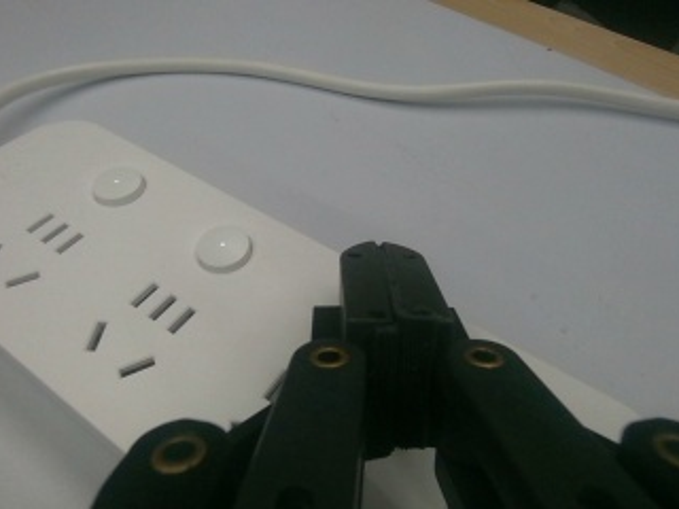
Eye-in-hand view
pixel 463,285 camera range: 15.8 cm
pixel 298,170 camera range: 19.2 cm
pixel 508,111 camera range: 22.5 cm
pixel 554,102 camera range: 23.0 cm
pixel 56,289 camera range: 11.4 cm
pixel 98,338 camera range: 10.6 cm
